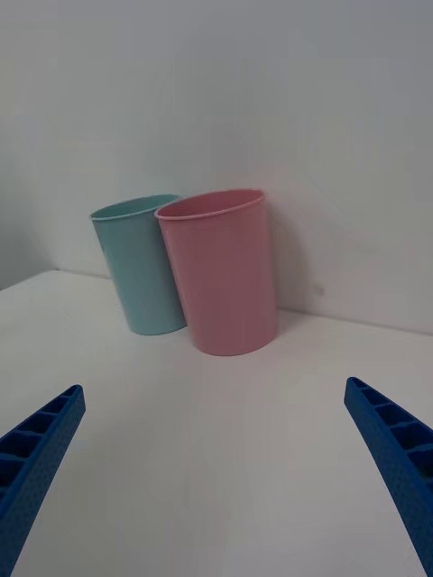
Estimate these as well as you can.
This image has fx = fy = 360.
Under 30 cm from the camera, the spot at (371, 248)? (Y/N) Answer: N
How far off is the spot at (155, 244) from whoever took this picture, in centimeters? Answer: about 56.8 cm
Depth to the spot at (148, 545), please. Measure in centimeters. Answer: about 30.5 cm
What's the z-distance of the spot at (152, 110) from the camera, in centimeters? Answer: about 62.2 cm
